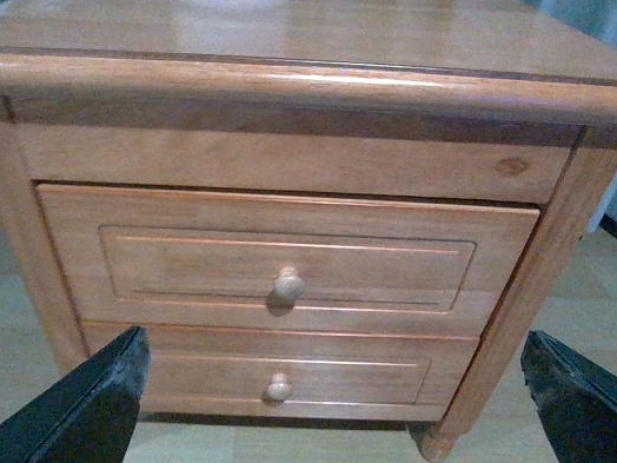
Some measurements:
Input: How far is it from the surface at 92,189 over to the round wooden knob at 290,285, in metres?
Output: Estimated: 0.163 m.
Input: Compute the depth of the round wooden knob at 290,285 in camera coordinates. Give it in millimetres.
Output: About 374 mm.
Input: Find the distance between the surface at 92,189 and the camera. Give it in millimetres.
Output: The surface at 92,189 sits about 325 mm away.
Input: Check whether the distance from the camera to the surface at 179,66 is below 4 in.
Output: nope
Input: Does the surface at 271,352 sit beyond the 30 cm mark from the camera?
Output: yep
